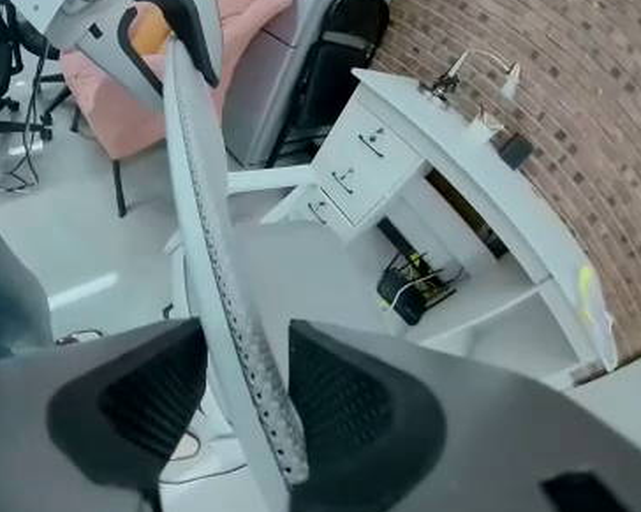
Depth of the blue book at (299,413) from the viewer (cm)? no blue book in this image
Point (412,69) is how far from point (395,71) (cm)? 9.1 centimeters
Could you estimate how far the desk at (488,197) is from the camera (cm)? 68.5 centimeters
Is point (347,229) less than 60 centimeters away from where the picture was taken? no
